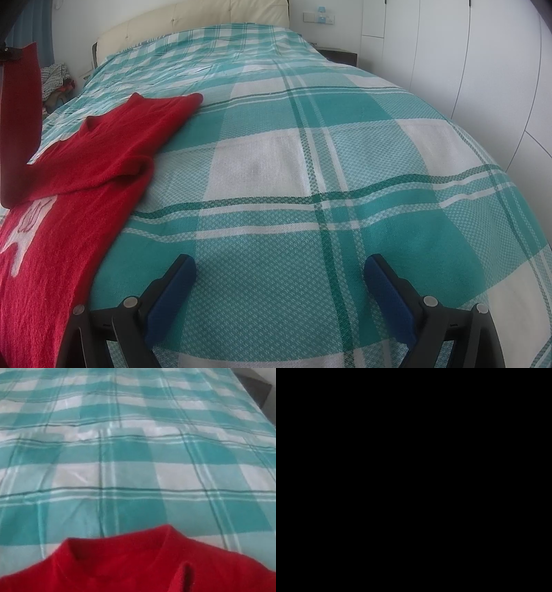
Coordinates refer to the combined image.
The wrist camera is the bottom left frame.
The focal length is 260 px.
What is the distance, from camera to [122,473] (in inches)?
17.75

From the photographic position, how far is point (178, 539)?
33.1 cm

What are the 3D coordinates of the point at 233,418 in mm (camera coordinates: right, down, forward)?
(271, -193, 720)

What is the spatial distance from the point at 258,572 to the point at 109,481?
0.272 metres

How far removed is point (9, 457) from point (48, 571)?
27.1 cm

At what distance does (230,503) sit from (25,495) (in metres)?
0.339

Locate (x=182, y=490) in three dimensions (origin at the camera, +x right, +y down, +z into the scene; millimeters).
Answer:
(75, 18, 438)

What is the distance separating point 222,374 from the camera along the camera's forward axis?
1053 mm

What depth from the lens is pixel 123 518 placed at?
36.9 centimetres

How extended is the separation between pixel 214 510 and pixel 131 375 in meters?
0.662

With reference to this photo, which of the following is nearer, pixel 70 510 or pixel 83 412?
pixel 70 510

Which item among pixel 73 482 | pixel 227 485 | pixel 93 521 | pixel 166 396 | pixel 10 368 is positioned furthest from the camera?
pixel 10 368

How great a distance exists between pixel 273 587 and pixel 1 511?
0.410 m

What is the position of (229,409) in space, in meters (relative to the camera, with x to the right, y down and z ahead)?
(0.278, -0.238, 0.776)

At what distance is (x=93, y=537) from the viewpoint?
33.7cm

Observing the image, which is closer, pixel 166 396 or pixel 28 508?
pixel 28 508

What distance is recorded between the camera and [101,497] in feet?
1.298

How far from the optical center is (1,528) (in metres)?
0.333

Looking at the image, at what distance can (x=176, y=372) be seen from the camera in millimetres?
970

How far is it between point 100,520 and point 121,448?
196mm

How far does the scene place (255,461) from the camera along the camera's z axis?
539mm

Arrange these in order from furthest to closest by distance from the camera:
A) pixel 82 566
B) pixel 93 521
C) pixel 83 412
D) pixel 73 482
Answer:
pixel 83 412 > pixel 73 482 > pixel 93 521 > pixel 82 566

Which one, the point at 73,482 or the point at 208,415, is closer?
the point at 73,482
